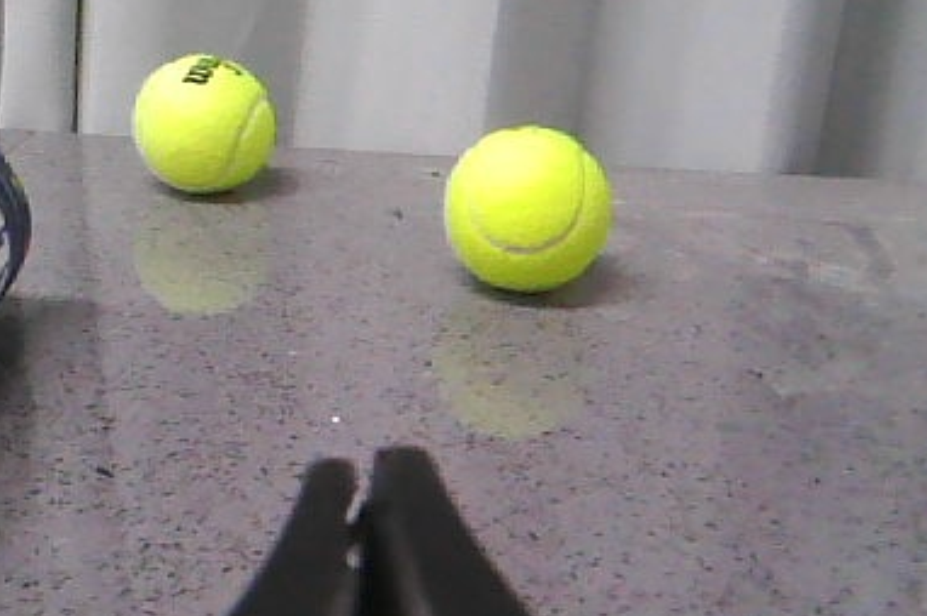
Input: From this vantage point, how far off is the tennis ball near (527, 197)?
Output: Depth: 46.2 centimeters.
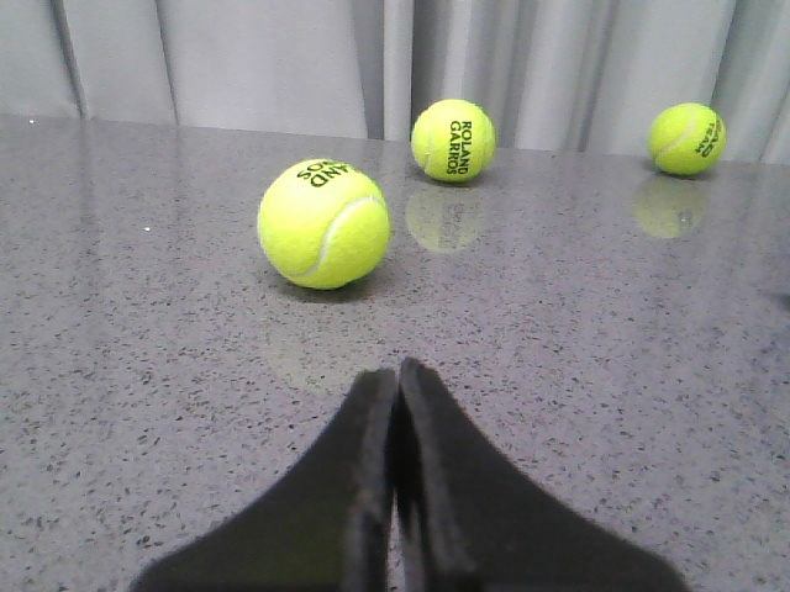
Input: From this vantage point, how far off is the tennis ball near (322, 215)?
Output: Depth: 28.6 centimeters.
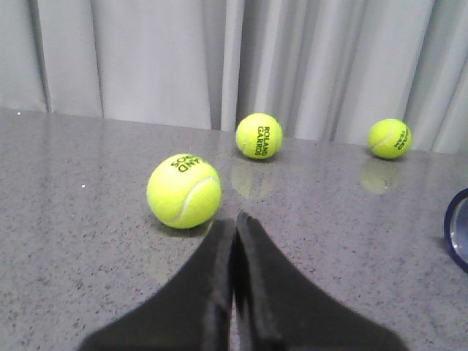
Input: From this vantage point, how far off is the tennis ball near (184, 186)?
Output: Depth: 30.6 centimeters.
